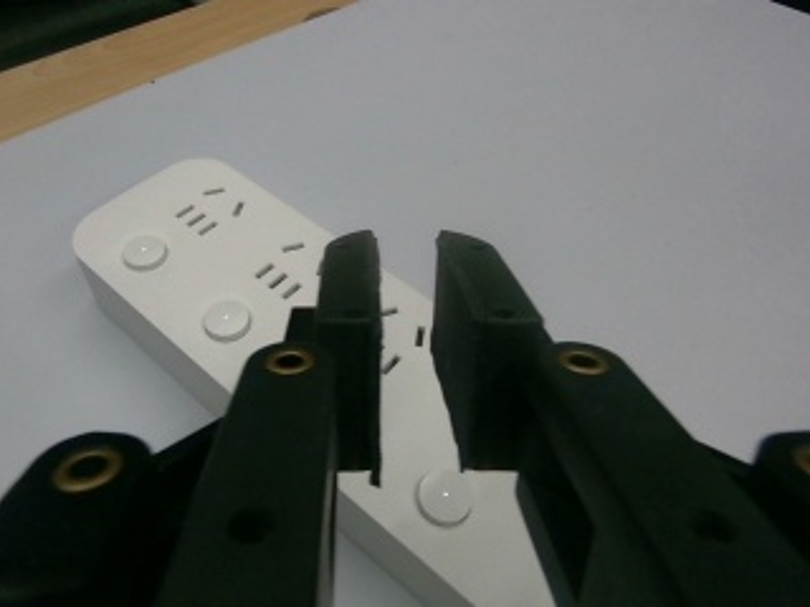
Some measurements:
To get the power strip at (198, 251) sliding away from the round button at (444, 494), which side of it do I hit, left or right, camera view?
[A] left
[B] right
Answer: B
If the round button at (444, 494) were knocked directly away from the power strip at (198, 251), would it slide toward the right or left edge of the picture?
[A] left
[B] right
Answer: B
Discarding the one that sits higher in the picture, which of the power strip at (198, 251) or the round button at (444, 494) is kept?
[A] the round button
[B] the power strip
Answer: A
